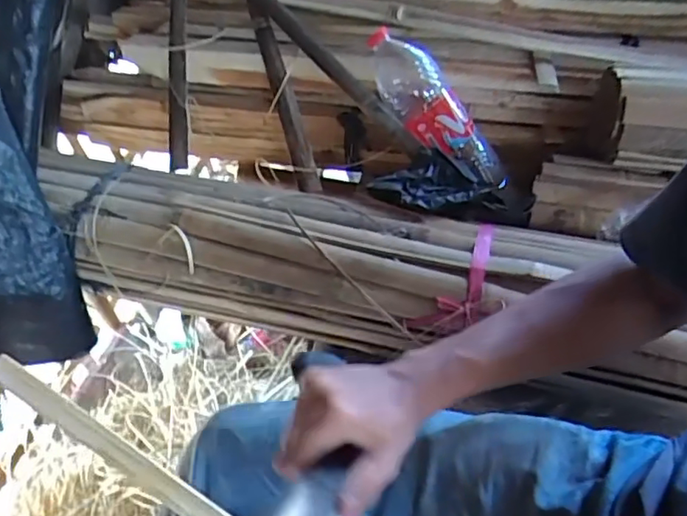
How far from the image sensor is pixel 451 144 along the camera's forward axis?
2.720ft

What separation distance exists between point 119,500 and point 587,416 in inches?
32.15

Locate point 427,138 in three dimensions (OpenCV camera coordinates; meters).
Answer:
(0.117, -0.167, 0.827)

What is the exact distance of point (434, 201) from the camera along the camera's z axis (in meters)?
0.735

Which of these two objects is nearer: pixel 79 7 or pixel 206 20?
pixel 206 20

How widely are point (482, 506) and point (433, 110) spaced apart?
0.517m

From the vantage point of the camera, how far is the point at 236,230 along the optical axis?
0.737 m

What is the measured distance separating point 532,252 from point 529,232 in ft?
0.162

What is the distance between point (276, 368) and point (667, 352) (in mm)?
859

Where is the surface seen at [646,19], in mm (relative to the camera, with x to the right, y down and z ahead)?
(456, -359, 886)

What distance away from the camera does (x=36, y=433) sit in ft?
3.810

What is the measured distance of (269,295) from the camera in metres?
0.713

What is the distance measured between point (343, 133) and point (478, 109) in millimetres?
213

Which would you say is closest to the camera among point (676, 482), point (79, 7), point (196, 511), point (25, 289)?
point (196, 511)

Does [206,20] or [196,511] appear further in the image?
[206,20]

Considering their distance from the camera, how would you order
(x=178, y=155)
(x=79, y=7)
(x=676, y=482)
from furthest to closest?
(x=79, y=7), (x=178, y=155), (x=676, y=482)

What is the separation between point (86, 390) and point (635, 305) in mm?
1057

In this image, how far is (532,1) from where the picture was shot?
2.992 feet

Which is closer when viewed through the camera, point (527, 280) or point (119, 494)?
point (527, 280)

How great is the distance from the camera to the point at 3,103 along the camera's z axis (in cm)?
66.9

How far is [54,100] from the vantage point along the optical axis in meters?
1.008

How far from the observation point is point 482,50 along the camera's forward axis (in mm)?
891

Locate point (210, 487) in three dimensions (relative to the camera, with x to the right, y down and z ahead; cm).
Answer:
(-12.9, 22.2, 57.0)
